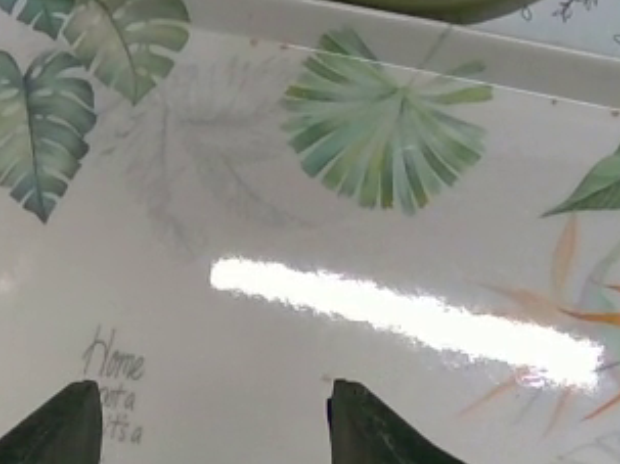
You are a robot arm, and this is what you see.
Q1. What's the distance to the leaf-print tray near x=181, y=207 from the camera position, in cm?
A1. ~28.8 centimeters

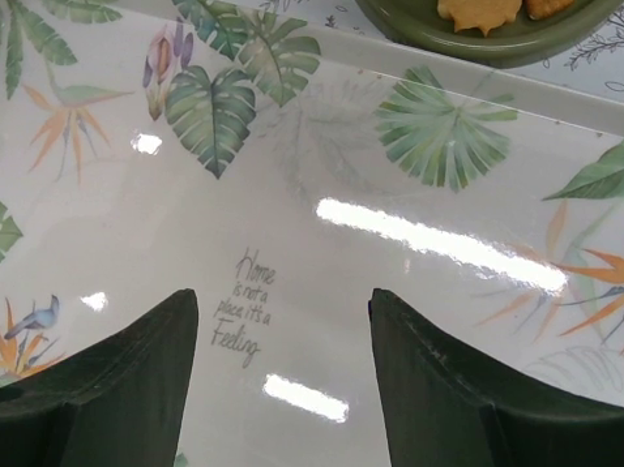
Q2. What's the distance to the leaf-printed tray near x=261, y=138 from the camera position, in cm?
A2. ~29.3 centimeters

